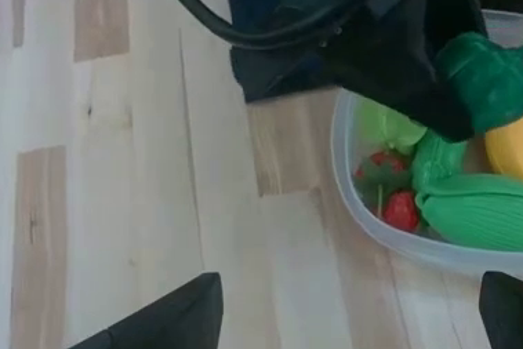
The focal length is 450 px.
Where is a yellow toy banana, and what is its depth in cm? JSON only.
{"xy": [516, 148], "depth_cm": 28.2}
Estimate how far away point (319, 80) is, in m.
0.343
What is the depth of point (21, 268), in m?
0.310
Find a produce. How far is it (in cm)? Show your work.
Position in the image: (485, 210)
Edge pixels: (490, 248), (495, 175)
Span in the image = sqrt((495 - 490)**2 + (248 - 175)**2) = 73 px
Actual span ~ 4.2 cm
Distance from the camera = focal length * actual span / span in the image = 450 * 4.2 / 73 = 25.9 cm
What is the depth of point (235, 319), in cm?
29.2
